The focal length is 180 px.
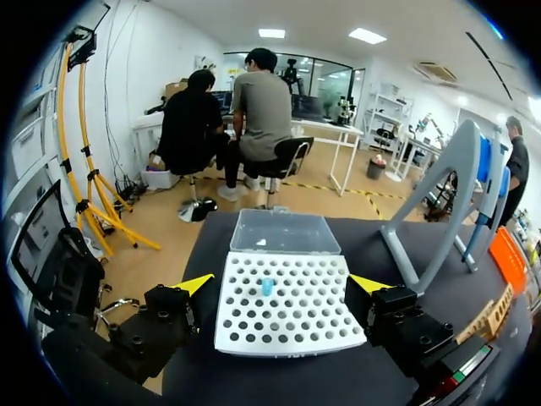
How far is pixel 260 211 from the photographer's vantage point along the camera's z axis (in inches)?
11.14

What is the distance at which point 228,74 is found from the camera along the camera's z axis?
389.6cm

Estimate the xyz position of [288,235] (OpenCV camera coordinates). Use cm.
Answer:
(1.4, 3.7, 27.5)

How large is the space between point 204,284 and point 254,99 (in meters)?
1.102

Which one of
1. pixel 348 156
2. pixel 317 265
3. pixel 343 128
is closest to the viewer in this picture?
pixel 317 265

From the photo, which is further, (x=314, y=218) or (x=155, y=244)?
(x=155, y=244)

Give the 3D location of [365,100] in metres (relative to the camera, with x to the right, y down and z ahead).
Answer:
(2.203, -2.856, 3.560)

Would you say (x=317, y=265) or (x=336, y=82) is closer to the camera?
(x=317, y=265)

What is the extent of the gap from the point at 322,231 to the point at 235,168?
4.344 feet

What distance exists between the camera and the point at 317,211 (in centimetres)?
165.2

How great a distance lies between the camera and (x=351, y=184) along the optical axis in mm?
2154

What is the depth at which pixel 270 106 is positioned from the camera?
0.954 meters

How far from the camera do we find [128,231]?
87.4cm

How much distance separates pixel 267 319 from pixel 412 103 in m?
5.383

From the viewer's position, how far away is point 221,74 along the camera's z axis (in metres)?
3.761

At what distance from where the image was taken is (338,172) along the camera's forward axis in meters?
2.370

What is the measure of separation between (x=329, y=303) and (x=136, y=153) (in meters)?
2.282

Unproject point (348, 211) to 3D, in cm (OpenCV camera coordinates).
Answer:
(69.3, -0.8, 171.0)

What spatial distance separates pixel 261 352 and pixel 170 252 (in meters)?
1.273

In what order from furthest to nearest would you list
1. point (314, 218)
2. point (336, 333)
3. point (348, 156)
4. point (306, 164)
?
1. point (348, 156)
2. point (306, 164)
3. point (314, 218)
4. point (336, 333)

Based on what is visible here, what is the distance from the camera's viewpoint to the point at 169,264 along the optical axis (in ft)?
3.361

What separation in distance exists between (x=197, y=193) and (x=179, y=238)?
2.017ft

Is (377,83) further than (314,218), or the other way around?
(377,83)
